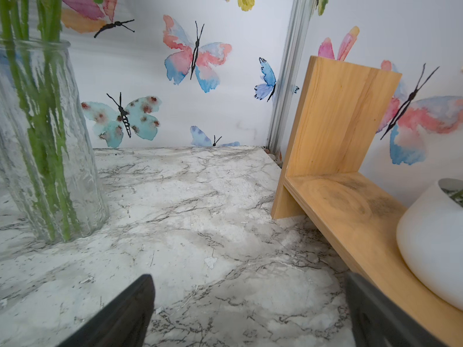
- gripper lateral delta to the smooth round white vase: 0.157 meters right
- the smooth round white vase along-axis offset from the gripper tips: 0.042 meters
